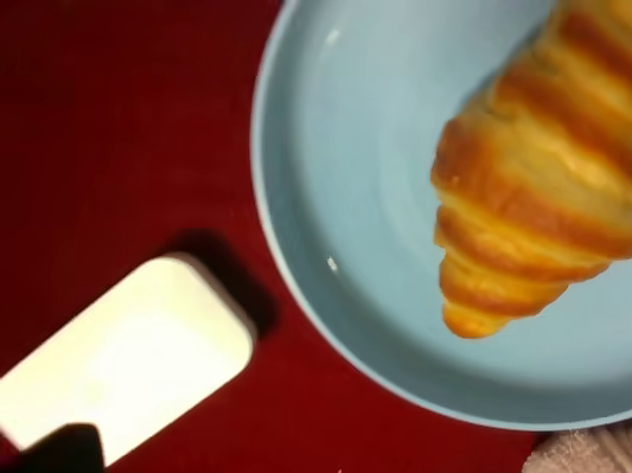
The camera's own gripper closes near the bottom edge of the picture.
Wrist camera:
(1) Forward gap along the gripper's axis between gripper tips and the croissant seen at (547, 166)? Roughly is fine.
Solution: 11 centimetres
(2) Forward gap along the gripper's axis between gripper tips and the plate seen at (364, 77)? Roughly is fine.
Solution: 19 centimetres
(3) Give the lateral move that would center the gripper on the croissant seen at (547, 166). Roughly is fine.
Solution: right 5 centimetres
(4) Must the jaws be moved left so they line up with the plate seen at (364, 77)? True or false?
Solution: true
